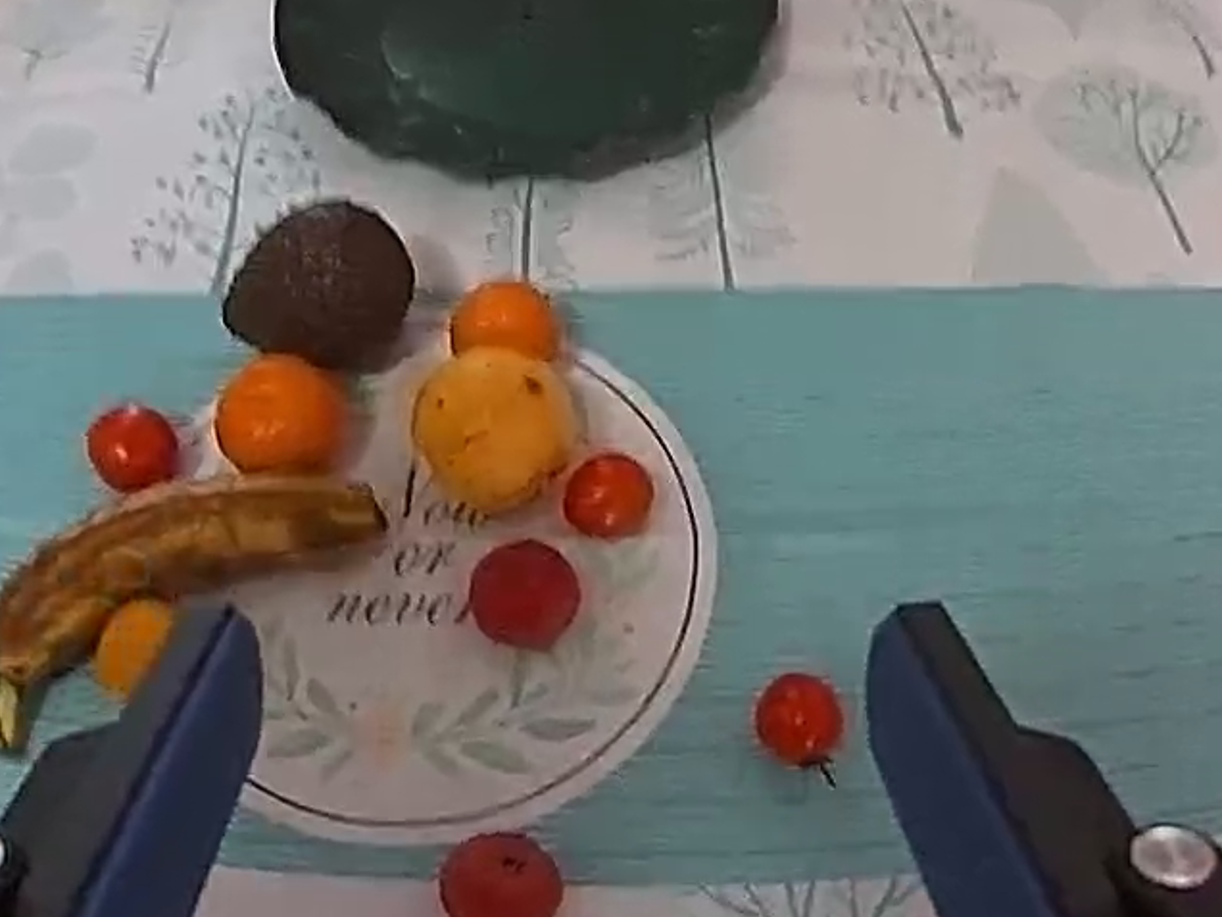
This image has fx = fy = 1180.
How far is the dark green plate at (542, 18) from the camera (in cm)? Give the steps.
Actual size ≈ 23.9 cm
Edges: (275, 27), (776, 18)
Size in the image = √((776 - 275)² + (27 - 18)²) = 501 px
Distance from the camera = focal length × actual size / size in the image = 1180 × 23.9 / 501 = 56.3 cm
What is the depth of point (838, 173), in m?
0.499
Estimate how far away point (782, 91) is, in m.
0.534
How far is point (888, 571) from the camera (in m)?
0.379
